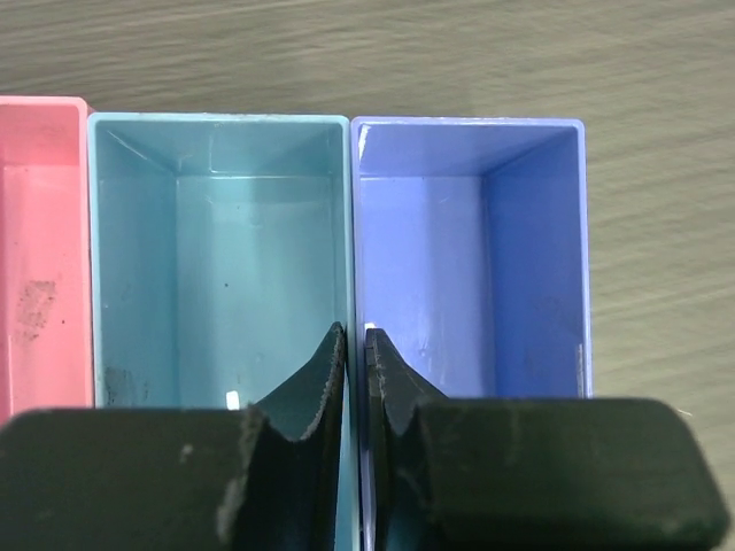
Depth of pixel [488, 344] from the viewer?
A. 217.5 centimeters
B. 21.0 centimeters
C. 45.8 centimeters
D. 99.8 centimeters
B.
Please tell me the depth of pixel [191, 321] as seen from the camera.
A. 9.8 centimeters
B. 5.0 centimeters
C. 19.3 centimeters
C.
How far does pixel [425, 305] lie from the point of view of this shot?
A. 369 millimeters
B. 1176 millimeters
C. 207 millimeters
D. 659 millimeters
C.
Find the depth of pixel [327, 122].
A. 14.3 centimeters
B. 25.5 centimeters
A.
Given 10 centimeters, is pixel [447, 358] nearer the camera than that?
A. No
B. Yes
A.
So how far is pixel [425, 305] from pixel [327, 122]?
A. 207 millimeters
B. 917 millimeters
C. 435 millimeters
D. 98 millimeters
D.
